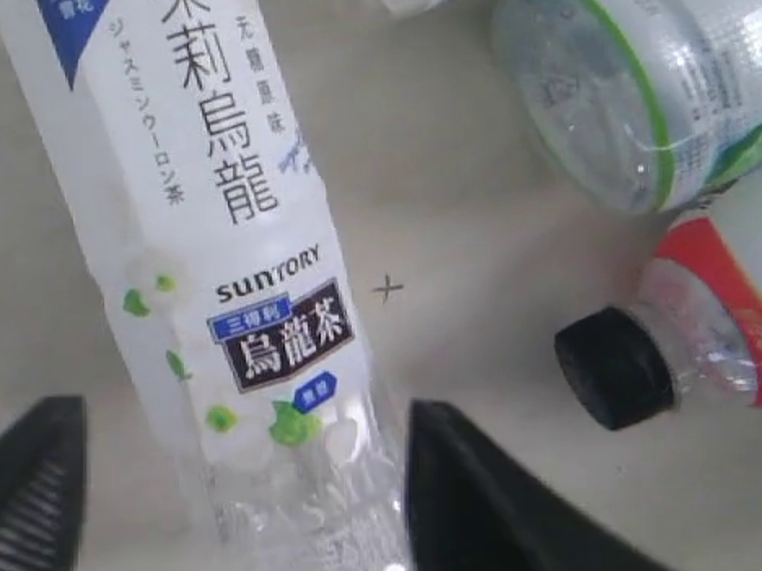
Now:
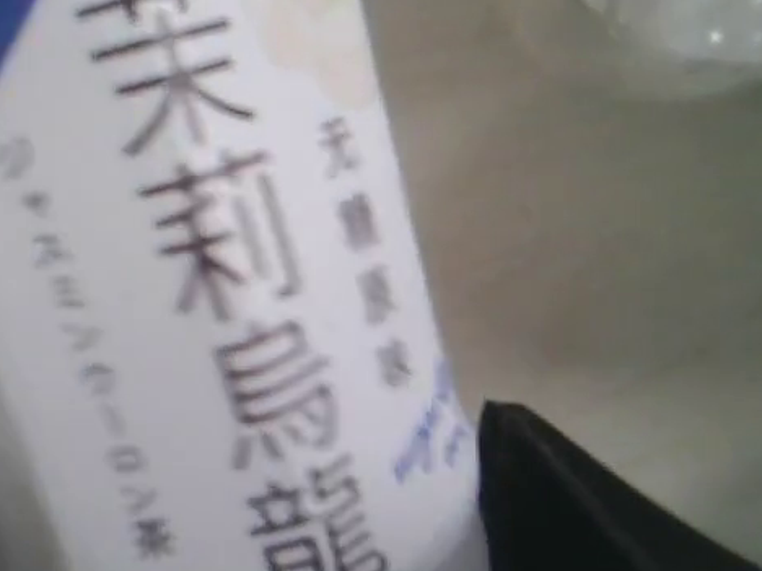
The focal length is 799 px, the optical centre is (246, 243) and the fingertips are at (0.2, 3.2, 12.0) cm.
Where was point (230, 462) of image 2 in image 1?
[206, 153]
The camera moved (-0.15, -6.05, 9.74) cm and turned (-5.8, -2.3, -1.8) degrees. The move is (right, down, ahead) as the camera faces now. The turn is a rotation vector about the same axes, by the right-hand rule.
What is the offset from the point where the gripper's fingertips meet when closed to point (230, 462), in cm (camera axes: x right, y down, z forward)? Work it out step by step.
Same point in image 1: (206, 153)
Lens distortion: small
Without the rotation = (206, 153) rotated by (5.8, 2.3, 1.8) degrees = (242, 69)
Parallax in y = 69 - 462 = -393 px
Pixels from centre = 69 - 243 = -174 px
Depth = (focal length · move down - pixels from centre · move ahead) / parallax = (799 · (-6.05) - (-174) · 9.74) / (-393) = (-4833.95 - (-1694.76)) / (-393) = -3139.19 / (-393) = 8.0 cm
Right of the camera = (x - centre x) · depth / focal length = (230 - 246) · 8.0 / 799 = -0.2 cm
Down from the camera = (y - centre y) · depth / focal length = (462 - 243) · 8.0 / 799 = 2.2 cm
From the fingertips = (right, down, depth) - fingertips = (-0.2, 2.2, 8.0) - (0.2, 3.2, 12.0) = (-0.4, -1.0, -4.0) cm
Would the fingertips close on that exact spot? no
